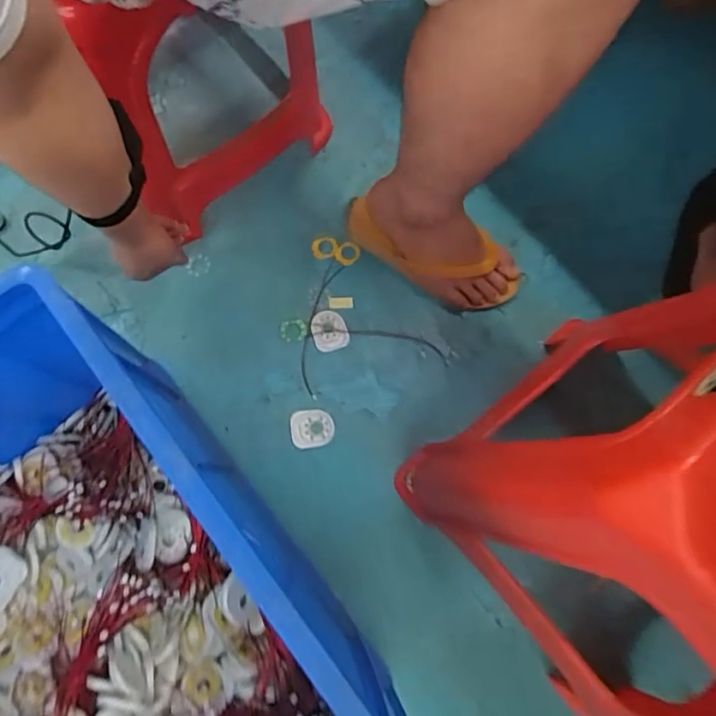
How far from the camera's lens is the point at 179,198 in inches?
28.01

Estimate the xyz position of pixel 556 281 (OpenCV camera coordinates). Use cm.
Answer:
(28.8, -12.1, 86.8)

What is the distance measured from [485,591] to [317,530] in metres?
0.223

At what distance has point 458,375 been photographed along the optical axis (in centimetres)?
81.8

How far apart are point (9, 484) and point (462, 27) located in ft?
2.260

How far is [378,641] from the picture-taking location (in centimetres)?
71.3

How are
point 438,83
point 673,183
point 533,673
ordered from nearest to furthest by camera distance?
point 438,83, point 533,673, point 673,183

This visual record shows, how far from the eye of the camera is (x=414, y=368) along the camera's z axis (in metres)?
0.818

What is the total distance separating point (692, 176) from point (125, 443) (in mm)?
940

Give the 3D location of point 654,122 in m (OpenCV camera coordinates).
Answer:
(0.501, -0.411, 0.985)

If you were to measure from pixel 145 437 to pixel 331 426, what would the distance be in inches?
15.72

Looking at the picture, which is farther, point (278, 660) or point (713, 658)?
point (278, 660)

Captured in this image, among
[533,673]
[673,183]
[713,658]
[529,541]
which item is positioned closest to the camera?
[713,658]

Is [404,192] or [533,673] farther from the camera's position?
[533,673]

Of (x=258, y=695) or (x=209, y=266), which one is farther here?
(x=209, y=266)

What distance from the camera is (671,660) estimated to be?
814mm

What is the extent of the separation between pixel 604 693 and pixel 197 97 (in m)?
0.953

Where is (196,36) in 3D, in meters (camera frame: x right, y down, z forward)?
(-0.271, -0.538, 0.866)

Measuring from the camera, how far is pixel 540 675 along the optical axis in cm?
76.3

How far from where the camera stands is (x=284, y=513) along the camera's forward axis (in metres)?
0.757

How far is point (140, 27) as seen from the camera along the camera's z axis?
1.636 feet

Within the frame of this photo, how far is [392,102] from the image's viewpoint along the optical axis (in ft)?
2.908

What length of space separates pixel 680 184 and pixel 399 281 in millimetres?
494
